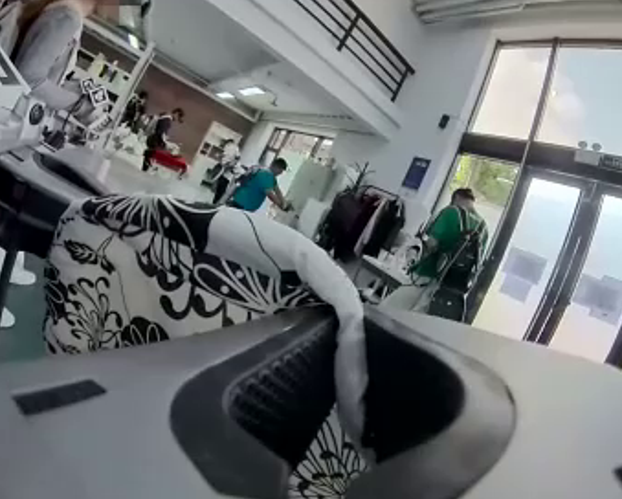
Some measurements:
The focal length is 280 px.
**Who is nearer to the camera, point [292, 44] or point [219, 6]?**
Point [219, 6]

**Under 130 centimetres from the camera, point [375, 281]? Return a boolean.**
False

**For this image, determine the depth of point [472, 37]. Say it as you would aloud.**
Two hundred eighty-two centimetres

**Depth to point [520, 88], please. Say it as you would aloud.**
Two hundred fifty-six centimetres

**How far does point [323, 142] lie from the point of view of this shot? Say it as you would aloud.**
Five hundred thirty-three centimetres

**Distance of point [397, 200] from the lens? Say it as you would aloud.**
Three hundred twenty-nine centimetres

